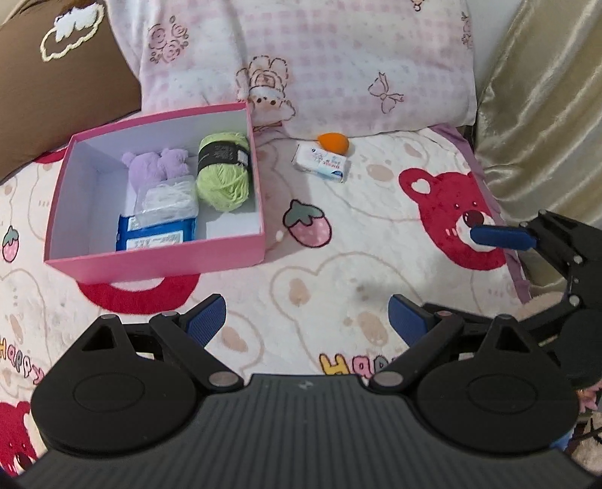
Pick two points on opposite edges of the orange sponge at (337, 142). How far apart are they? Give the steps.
Actual size ≈ 5.7 cm
Edge pixels: (317, 137), (349, 146)
Apparent size = √((349 - 317)² + (146 - 137)²) = 33 px
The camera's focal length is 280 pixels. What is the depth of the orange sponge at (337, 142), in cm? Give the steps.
Distance from the camera = focal length × actual size / apparent size = 280 × 5.7 / 33 = 48.4 cm
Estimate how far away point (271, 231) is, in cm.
41.1
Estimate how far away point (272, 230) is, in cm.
41.2
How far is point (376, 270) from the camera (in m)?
0.40
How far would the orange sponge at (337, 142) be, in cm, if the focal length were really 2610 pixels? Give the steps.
Distance from the camera = focal length × actual size / apparent size = 2610 × 5.7 / 33 = 450.8 cm
